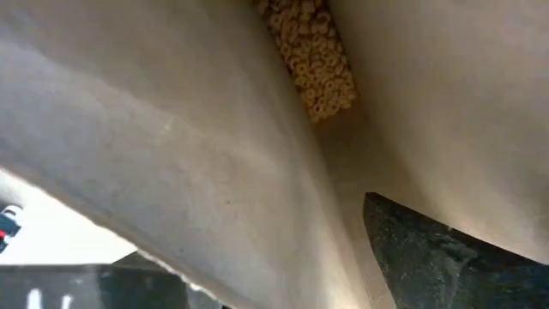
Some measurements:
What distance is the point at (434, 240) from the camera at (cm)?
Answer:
Roughly 6.6 centimeters
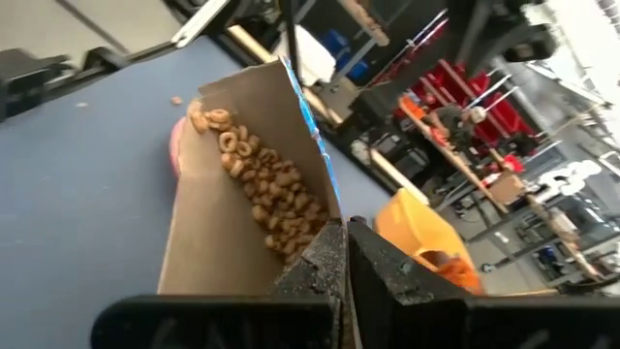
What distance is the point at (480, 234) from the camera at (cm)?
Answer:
Roughly 346.8 centimeters
